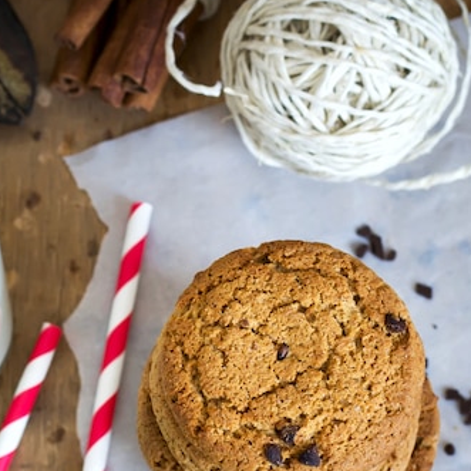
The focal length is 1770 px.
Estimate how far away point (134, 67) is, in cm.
51.0
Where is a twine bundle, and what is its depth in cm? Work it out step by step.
Pixel: (340, 70)
Edges: (224, 67), (457, 70)
Apparent size = sqrt((457 - 224)**2 + (70 - 67)**2) = 233 px
Actual size ~ 6.5 cm
Depth = focal length * actual size / apparent size = 1770 * 6.5 / 233 = 49.4 cm
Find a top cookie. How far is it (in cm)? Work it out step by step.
Pixel: (288, 374)
Edges: (171, 448), (399, 300)
Apparent size = sqrt((399 - 171)**2 + (448 - 300)**2) = 272 px
Actual size ~ 7.0 cm
Depth = focal length * actual size / apparent size = 1770 * 7.0 / 272 = 45.6 cm
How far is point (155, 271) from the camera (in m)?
0.521
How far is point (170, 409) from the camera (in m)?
0.459
